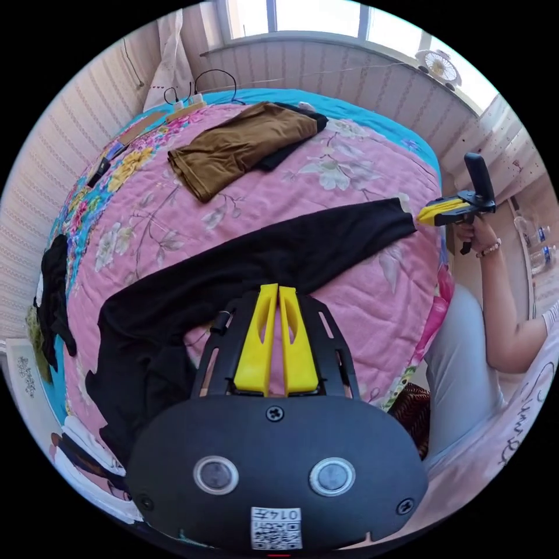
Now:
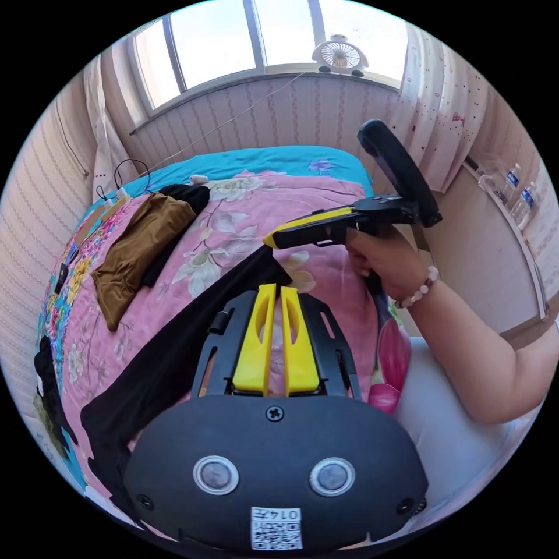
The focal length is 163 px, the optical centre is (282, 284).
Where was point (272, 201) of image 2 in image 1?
[381, 152]
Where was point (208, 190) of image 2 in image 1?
[326, 119]
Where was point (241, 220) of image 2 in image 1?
[359, 153]
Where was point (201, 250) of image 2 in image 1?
[328, 160]
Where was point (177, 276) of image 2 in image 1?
[305, 169]
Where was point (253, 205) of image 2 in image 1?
[366, 148]
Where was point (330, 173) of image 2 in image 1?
[417, 153]
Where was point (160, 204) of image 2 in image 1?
[275, 112]
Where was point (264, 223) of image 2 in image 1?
[378, 163]
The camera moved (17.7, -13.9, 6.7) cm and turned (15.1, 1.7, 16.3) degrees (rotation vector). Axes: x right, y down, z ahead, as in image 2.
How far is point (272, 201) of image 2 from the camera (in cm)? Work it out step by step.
Same point in image 1: (381, 152)
Lens distortion: too large to triangulate
Depth ≈ 33.0 cm
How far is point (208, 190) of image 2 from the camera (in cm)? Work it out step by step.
Same point in image 1: (326, 119)
Lens distortion: too large to triangulate
Depth ≈ 34.1 cm
